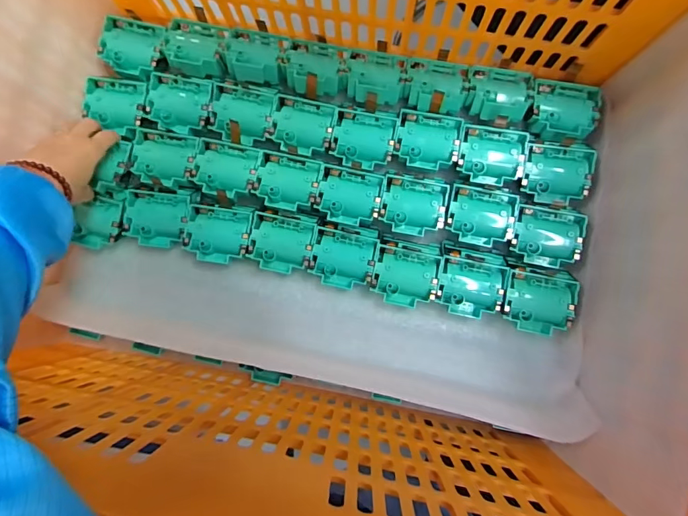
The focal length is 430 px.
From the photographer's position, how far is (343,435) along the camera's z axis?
0.415 meters

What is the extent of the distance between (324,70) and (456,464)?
44.1 cm

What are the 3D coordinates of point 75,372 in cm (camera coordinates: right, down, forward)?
(-28.7, 12.3, 46.3)

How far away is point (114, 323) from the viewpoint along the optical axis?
0.477m

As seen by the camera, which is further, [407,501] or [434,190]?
[434,190]

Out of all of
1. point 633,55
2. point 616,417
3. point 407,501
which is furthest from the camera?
point 633,55

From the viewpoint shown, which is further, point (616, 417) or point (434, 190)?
point (434, 190)

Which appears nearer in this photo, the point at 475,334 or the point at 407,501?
the point at 407,501

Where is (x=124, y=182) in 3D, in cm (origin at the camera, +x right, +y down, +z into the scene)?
(-26.5, -9.0, 52.2)

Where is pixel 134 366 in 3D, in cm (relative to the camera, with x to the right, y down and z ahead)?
(-25.3, 13.2, 52.5)

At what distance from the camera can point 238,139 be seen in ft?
1.680

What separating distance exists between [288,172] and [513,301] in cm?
29.2

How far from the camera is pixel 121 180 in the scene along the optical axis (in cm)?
51.1

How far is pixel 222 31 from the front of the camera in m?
0.537

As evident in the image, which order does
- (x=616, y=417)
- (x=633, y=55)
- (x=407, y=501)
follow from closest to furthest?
(x=407, y=501) → (x=616, y=417) → (x=633, y=55)

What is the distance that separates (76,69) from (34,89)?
0.230 ft

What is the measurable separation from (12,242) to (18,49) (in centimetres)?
23.4

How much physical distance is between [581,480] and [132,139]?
0.601 metres

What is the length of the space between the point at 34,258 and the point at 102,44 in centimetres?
32.0

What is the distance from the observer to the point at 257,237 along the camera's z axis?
1.654 feet

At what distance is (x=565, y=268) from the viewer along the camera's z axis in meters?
0.514

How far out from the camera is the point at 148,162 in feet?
1.658

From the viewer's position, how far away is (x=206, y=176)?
0.503m
